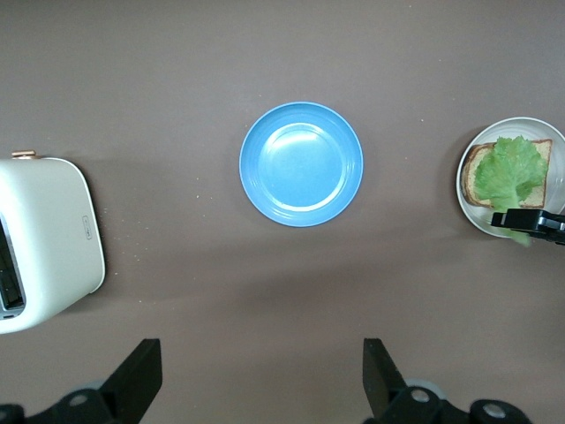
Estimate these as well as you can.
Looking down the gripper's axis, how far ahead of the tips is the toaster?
11.2 inches
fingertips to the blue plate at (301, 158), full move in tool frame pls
1.4 inches to the right, 4.7 inches up, 16.2 inches forward
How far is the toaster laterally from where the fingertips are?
11.8 inches to the left
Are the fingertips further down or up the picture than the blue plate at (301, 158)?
down
